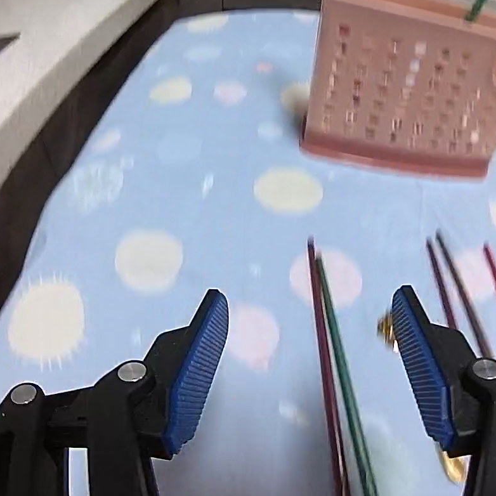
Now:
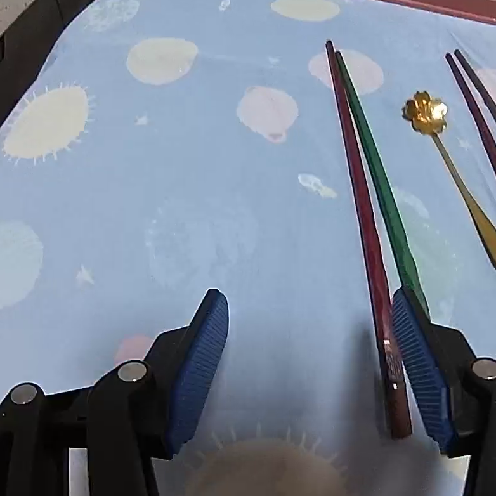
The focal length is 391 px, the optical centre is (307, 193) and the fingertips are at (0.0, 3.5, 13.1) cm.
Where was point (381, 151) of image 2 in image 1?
[353, 376]
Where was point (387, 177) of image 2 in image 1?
[357, 406]
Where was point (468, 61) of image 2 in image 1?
[447, 246]
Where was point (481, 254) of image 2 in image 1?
[435, 462]
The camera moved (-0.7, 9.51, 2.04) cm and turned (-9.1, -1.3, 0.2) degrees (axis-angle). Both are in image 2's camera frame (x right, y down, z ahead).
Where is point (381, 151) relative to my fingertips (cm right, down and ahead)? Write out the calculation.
Match in image 1: (353, 376)
Lens distortion: too large to triangulate
Estimated depth ≈ 20.7 cm
Right of the camera = (x - centre x) · depth / focal length = (381 - 307) · 20.7 / 391 = 3.9 cm
Down from the camera = (y - centre y) · depth / focal length = (151 - 193) · 20.7 / 391 = -2.2 cm
From the fingertips = (right, down, depth) - fingertips = (3.9, -2.2, 20.7) - (0.0, 3.5, 13.1) = (3.9, -5.7, 7.6) cm
Between the fingers? no
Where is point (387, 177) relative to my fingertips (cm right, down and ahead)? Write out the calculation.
Match in image 1: (357, 406)
Lens distortion: too large to triangulate
Estimated depth ≈ 19.7 cm
Right of the camera = (x - centre x) · depth / focal length = (387 - 307) · 19.7 / 391 = 4.0 cm
Down from the camera = (y - centre y) · depth / focal length = (177 - 193) · 19.7 / 391 = -0.8 cm
From the fingertips = (right, down, depth) - fingertips = (4.0, -0.8, 19.7) - (0.0, 3.5, 13.1) = (4.0, -4.3, 6.6) cm
Between the fingers? no
